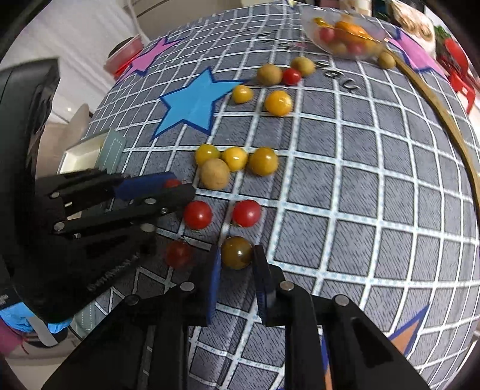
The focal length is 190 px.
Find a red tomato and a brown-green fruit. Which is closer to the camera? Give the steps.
Red tomato: at (247, 211), depth ≈ 12.5 cm
Brown-green fruit: at (269, 75), depth ≈ 15.0 cm
Comparison: 12.5 < 15.0
Answer: red tomato
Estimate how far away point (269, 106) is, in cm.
14.6
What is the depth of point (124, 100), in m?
0.27
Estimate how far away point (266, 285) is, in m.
0.08
